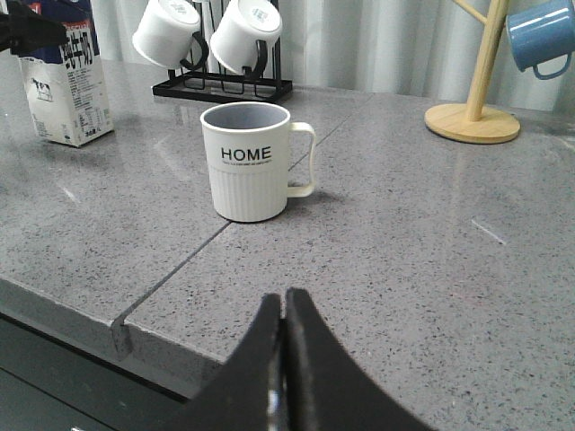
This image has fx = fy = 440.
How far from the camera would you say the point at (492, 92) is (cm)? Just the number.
72.6
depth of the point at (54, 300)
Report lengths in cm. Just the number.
34.2
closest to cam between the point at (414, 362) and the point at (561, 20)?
point at (414, 362)
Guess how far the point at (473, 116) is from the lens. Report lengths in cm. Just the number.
61.0
